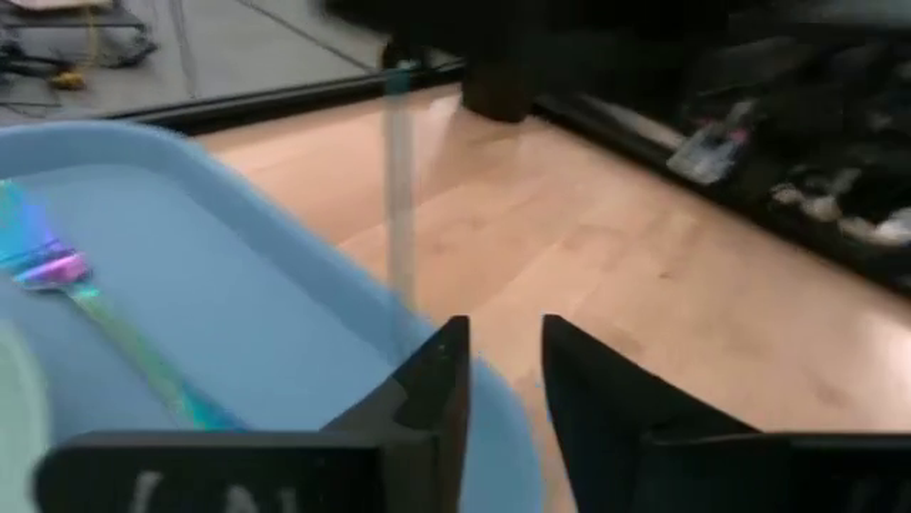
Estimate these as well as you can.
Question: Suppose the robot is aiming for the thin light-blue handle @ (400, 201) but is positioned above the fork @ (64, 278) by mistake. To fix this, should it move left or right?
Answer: right

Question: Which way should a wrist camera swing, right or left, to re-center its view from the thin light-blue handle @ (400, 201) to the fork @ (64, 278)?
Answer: left

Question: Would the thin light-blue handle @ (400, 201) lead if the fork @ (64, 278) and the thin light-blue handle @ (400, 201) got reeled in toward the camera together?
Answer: no

